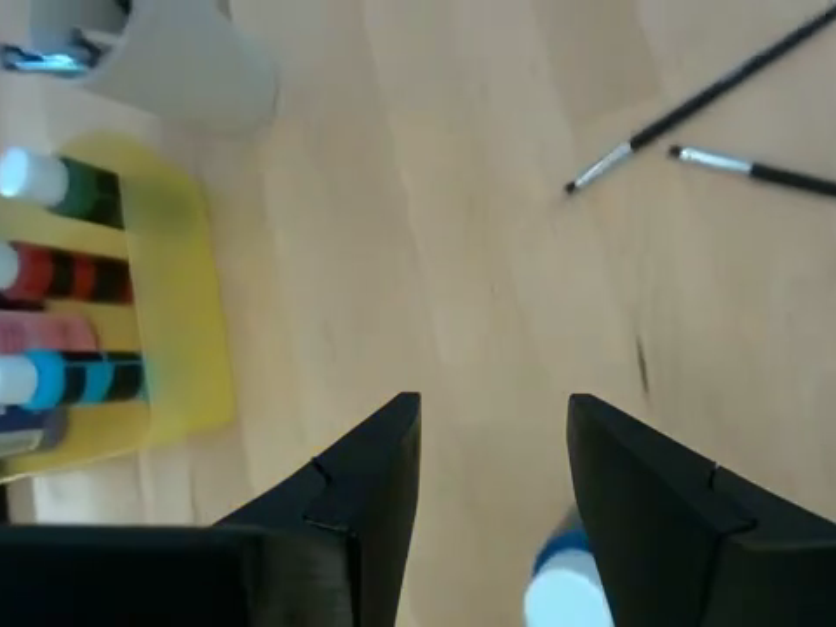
Output the position of the blue paint bottle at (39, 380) minus the position of the fingertips, along camera axes x right, y down, z forward, in cm. -> (-22.9, 1.4, 19.5)
